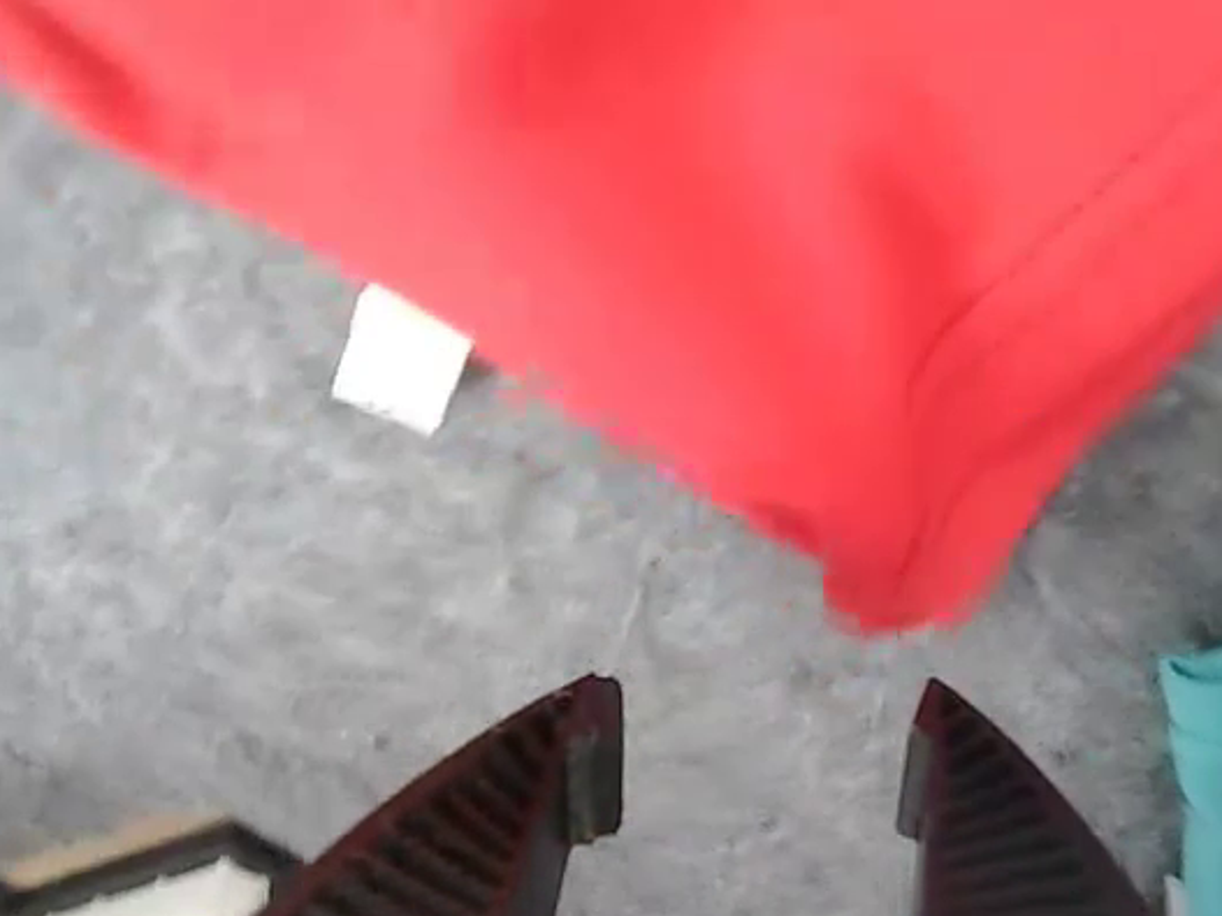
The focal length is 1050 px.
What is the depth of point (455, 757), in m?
0.116
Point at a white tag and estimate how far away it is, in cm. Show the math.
Position in the image: (404, 358)
Opposite edges: (347, 339), (459, 385)
Span in the image = √((459 - 347)² + (385 - 339)²) = 121 px
Physical span ≈ 1.6 cm
Distance from the camera = focal length × physical span / span in the image = 1050 × 1.6 / 121 = 13.9 cm
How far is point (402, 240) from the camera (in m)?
0.139
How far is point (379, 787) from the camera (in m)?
0.192
